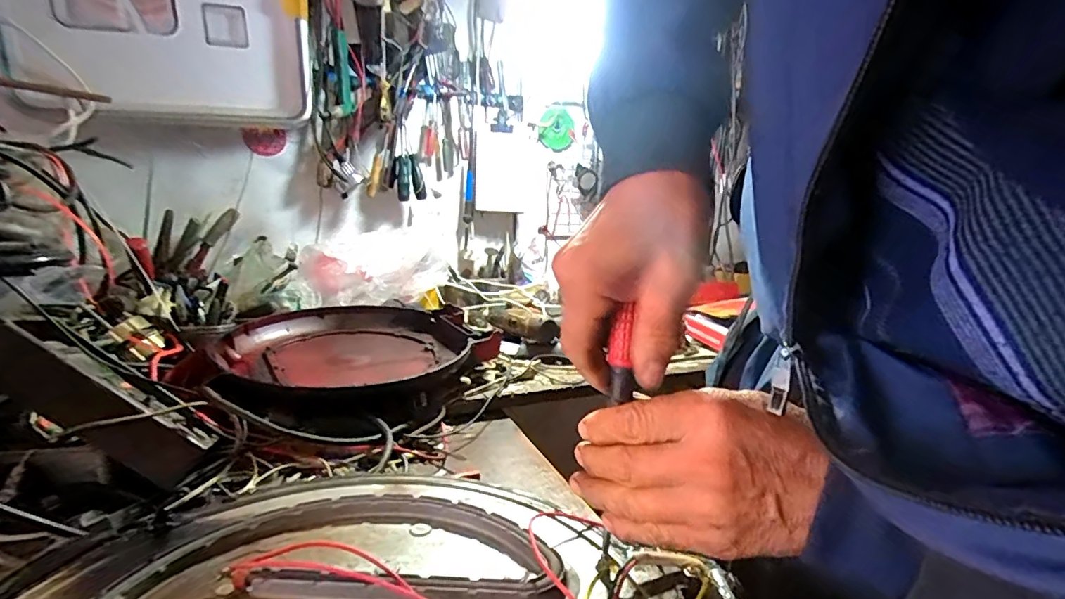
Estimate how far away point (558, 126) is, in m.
1.299
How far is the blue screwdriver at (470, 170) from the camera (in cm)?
123.8
